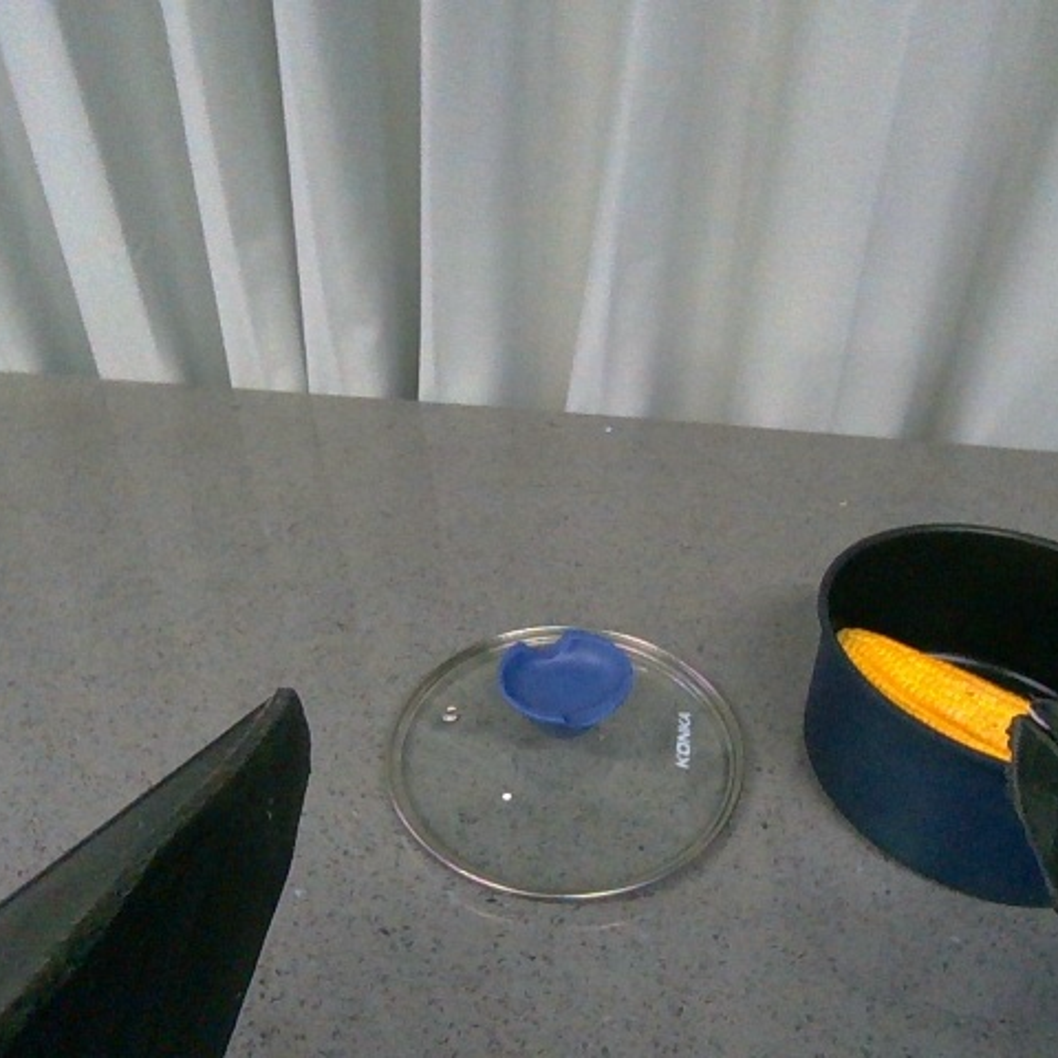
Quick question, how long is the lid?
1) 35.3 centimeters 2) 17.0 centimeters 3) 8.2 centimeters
2

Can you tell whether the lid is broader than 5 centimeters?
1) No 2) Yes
2

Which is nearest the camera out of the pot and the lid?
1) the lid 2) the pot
2

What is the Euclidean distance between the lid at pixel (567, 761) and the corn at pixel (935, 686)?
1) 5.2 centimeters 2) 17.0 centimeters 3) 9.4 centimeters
2

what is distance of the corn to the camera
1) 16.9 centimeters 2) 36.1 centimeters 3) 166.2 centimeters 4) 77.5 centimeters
2

